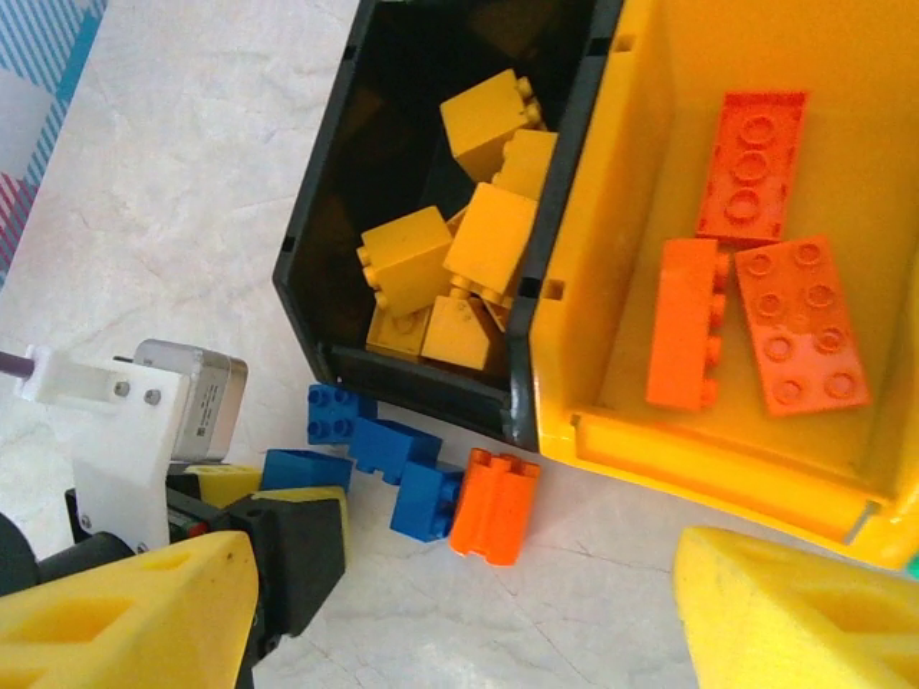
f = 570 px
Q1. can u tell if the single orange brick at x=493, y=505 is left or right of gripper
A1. right

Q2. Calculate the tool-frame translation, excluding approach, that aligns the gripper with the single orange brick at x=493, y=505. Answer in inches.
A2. right by 0.6, then down by 3.6

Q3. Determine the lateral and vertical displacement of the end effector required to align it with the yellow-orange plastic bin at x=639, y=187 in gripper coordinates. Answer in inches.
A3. right by 2.8, then up by 1.2

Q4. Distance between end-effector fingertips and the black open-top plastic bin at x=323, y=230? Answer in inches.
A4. 7.5

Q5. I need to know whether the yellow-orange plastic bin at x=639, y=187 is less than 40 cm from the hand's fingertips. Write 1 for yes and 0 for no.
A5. 1

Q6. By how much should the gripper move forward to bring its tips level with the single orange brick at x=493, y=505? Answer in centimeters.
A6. 11.4

